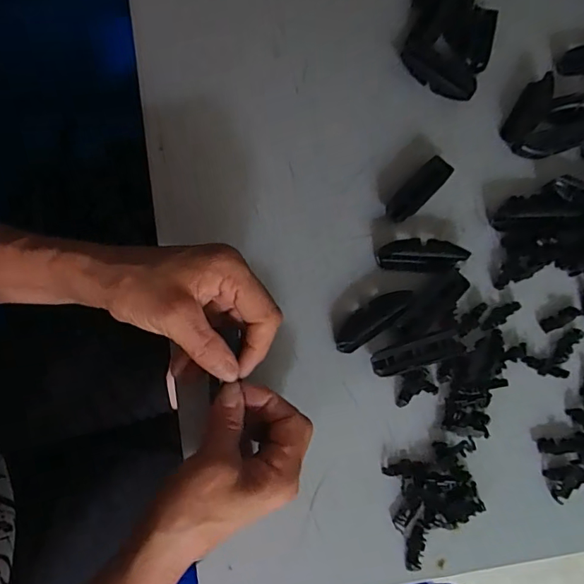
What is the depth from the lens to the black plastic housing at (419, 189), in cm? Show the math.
Opposite edges: (388, 219), (446, 161)
Actual size parallel to the image plane: about 6.7 cm
Size in the image = sqrt((446 - 388)^2 + (219 - 161)^2) = 82 px
Focal length: about 480 px
Distance from the camera = focal length * actual size / size in the image = 480 * 6.7 / 82 = 39.2 cm
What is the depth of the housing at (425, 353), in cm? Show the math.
Opposite edges: (372, 370), (461, 341)
Actual size parallel to the image plane: about 7.1 cm
Size in the image = sqrt((461 - 372)^2 + (370 - 341)^2) = 94 px
Distance from the camera = focal length * actual size / size in the image = 480 * 7.1 / 94 = 36.3 cm
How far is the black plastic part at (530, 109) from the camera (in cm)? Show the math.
Opposite edges: (553, 73), (507, 144)
Actual size parallel to the image plane: about 7.4 cm
Size in the image = sqrt((553 - 507)^2 + (144 - 73)^2) = 85 px
Distance from the camera = focal length * actual size / size in the image = 480 * 7.4 / 85 = 41.8 cm
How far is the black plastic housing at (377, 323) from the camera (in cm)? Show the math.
Opposite edges: (335, 344), (412, 291)
Actual size parallel to the image plane: about 7.2 cm
Size in the image = sqrt((412 - 335)^2 + (344 - 291)^2) = 93 px
Distance from the camera = focal length * actual size / size in the image = 480 * 7.2 / 93 = 37.2 cm
